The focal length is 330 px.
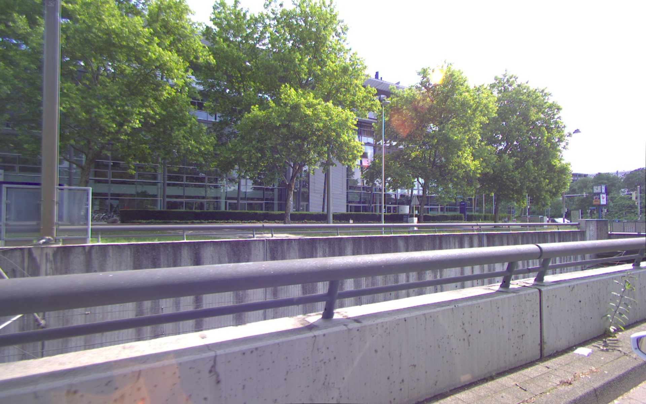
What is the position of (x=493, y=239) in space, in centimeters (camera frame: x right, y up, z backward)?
(785, -158, -1550)

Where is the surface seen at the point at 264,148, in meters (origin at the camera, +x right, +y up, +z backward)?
(-3.89, 3.43, -21.15)

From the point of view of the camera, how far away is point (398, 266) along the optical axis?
12.5m

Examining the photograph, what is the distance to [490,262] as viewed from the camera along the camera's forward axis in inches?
604

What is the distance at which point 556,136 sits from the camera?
34891 mm

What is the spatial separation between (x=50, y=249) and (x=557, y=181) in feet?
141

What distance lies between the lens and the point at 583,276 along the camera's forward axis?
65.2ft

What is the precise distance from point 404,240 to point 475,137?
22.8 m

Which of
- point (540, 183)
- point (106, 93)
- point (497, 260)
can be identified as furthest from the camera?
point (540, 183)

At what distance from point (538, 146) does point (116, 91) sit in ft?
134

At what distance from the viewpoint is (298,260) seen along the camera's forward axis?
10435 millimetres

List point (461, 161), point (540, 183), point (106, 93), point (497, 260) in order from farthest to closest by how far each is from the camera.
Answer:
point (540, 183) > point (461, 161) > point (497, 260) > point (106, 93)

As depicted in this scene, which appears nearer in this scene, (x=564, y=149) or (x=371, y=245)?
(x=371, y=245)

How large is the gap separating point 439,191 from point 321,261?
21829mm

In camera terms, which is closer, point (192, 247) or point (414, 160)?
point (192, 247)

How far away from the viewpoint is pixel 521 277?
16605mm

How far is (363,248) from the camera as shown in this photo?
1175cm

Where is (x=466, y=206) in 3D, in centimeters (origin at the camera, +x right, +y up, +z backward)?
(2110, -37, -4962)

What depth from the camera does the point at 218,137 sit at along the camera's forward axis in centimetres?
2195

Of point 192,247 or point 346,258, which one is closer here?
point 192,247

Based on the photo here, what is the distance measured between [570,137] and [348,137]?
2790 centimetres

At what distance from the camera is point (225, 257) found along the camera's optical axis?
9.34 meters

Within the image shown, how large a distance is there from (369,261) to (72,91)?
10953 millimetres
